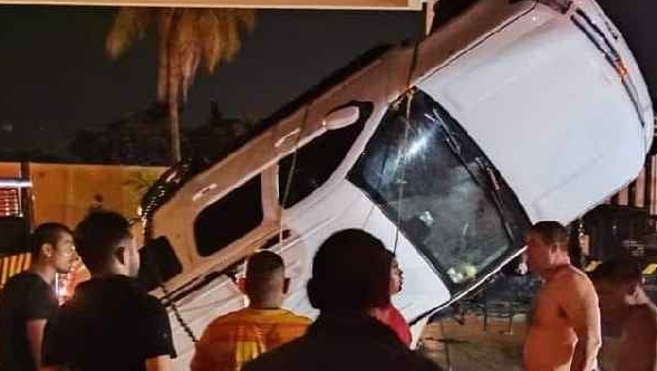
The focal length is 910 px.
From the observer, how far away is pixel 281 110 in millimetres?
6297

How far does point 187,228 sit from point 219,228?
188 millimetres

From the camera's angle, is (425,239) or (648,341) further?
(425,239)

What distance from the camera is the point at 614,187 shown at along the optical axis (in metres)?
5.89

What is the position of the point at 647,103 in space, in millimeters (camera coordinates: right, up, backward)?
(2118, 549, -5891)

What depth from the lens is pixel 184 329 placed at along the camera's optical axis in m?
5.51

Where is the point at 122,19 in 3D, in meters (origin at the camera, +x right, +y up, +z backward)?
(-5.25, 4.23, -24.03)

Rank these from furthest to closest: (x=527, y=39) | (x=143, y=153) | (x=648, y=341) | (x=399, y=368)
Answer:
1. (x=143, y=153)
2. (x=527, y=39)
3. (x=648, y=341)
4. (x=399, y=368)

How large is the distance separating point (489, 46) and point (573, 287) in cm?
171

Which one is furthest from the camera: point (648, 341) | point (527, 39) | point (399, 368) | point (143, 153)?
point (143, 153)

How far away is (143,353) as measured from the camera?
313cm

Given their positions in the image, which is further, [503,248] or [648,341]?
[503,248]

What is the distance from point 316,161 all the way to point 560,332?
1889 mm

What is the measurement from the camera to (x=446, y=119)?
5431mm

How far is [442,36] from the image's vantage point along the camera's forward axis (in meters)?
5.57

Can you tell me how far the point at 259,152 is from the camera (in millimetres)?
5706

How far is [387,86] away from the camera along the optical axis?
17.9ft

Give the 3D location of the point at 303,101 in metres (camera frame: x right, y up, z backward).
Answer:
(-0.16, 0.57, -6.18)

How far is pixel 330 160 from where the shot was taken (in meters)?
5.43

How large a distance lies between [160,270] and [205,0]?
6.51 feet

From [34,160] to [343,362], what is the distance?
811 inches

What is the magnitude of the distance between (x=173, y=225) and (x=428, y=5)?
2.83m

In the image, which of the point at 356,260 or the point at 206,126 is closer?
the point at 356,260
